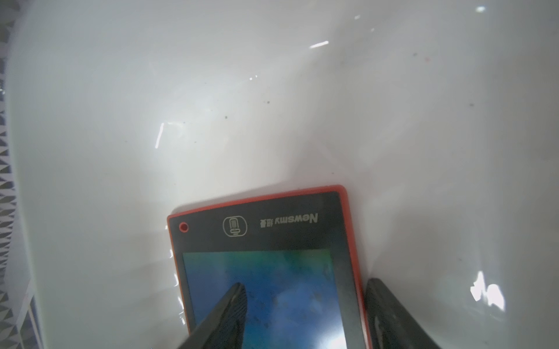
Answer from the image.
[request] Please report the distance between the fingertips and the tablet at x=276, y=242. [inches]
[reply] That's about 0.8 in.
